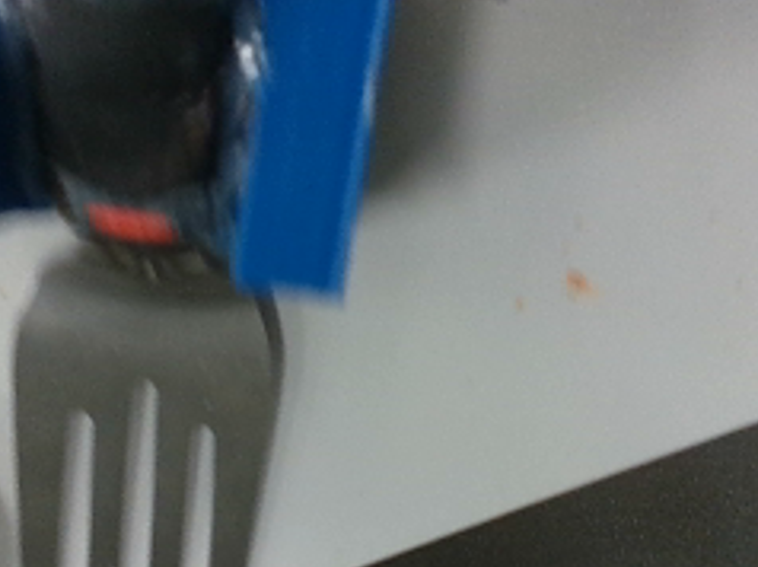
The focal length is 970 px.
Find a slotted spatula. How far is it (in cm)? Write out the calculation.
Location: (148, 383)
Edges: (20, 455), (269, 455)
Apparent size = 269 - 20 = 249 px
Real size ≈ 4.4 cm
Distance from the camera = focal length × real size / apparent size = 970 × 4.4 / 249 = 17.1 cm
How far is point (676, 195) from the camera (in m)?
0.152
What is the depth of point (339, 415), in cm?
17.3
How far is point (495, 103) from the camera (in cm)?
14.2
